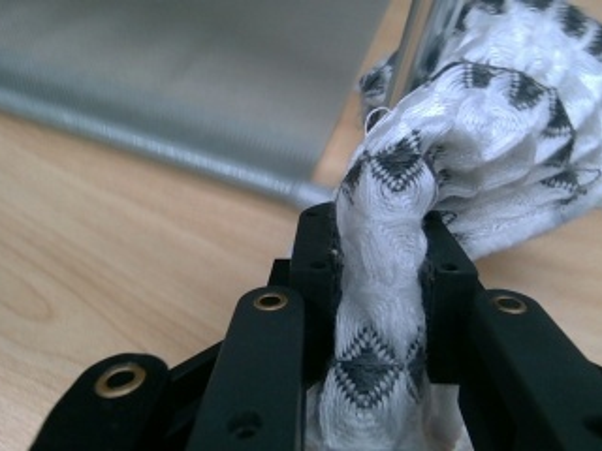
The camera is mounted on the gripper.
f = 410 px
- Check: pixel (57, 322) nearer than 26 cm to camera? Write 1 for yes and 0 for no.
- 1
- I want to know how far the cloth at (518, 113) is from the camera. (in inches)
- 3.3 in.
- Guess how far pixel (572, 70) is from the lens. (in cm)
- 9.3 cm.
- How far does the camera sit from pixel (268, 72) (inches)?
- 8.0 in.
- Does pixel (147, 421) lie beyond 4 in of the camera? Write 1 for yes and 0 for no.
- 0
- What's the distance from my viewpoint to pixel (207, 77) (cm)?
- 19.9 cm.
